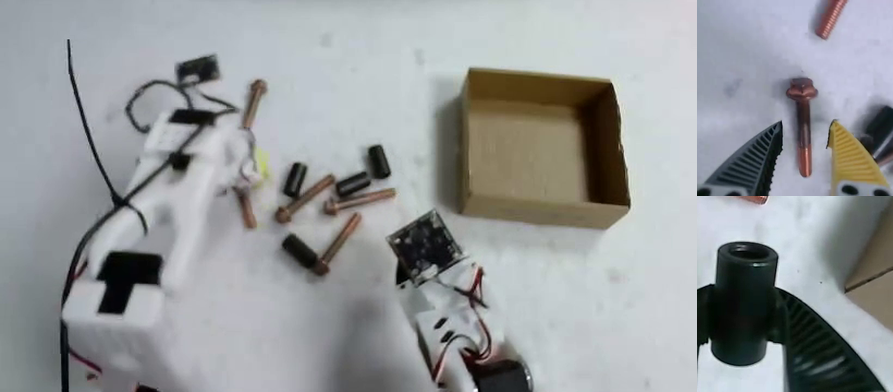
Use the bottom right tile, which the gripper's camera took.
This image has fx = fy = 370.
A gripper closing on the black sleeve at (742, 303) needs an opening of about 2.4cm.
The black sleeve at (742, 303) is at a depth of 11.5cm.
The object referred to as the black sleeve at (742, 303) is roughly 4.2cm long.
